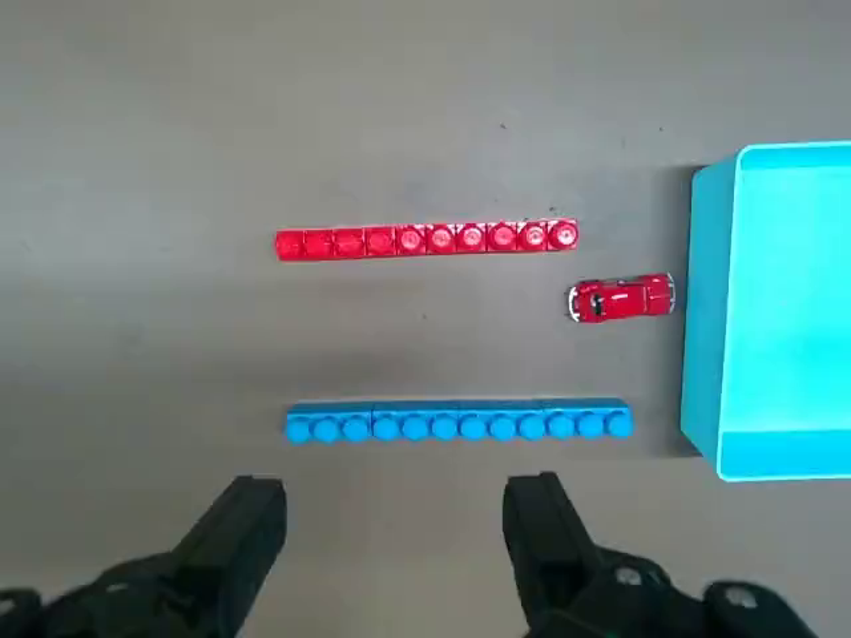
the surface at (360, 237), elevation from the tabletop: 1.9 inches
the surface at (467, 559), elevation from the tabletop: 0.0 inches
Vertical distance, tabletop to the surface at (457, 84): 0.0 inches
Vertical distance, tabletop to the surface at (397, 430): 2.0 inches
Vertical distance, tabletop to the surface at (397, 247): 1.9 inches
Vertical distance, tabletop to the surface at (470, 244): 2.0 inches
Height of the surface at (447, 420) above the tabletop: 2.0 inches
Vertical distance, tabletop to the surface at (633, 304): 1.5 inches
